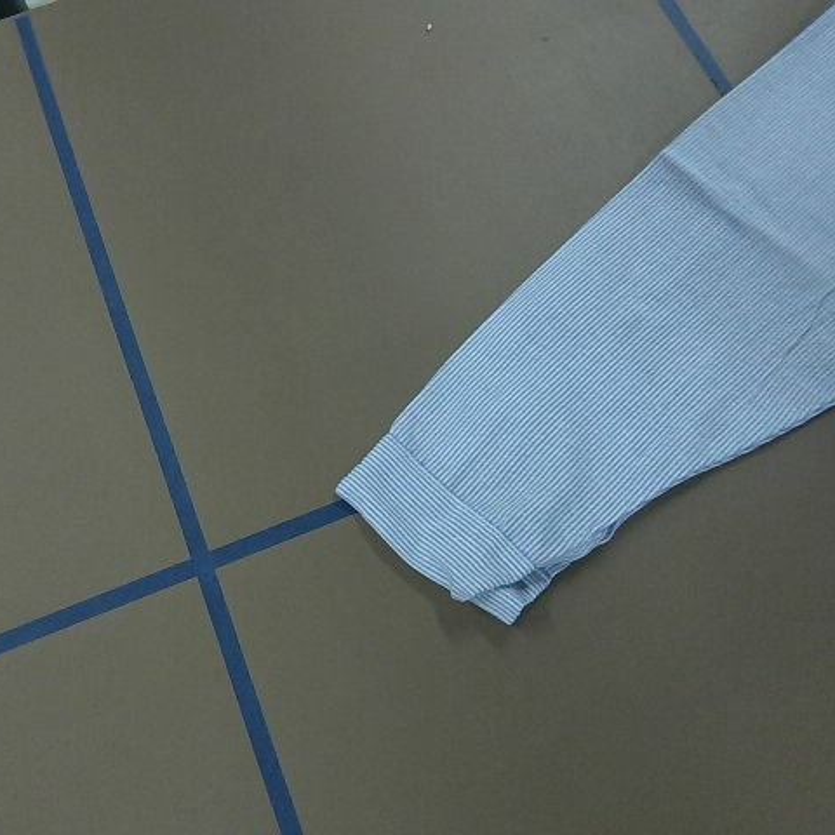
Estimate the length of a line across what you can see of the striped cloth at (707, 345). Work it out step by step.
True span ≈ 15.9 cm
Edge pixels: (591, 222), (787, 429)
Span in the image = sqrt((787 - 591)^2 + (429 - 222)^2) = 285 px
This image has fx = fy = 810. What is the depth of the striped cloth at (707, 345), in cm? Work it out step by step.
Distance from the camera = focal length * true span / span in the image = 810 * 15.9 / 285 = 45.2 cm
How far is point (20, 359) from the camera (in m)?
0.47
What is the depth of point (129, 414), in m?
0.45
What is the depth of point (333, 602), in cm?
41.9
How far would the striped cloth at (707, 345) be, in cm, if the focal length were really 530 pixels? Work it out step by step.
Distance from the camera = focal length * true span / span in the image = 530 * 15.9 / 285 = 29.6 cm
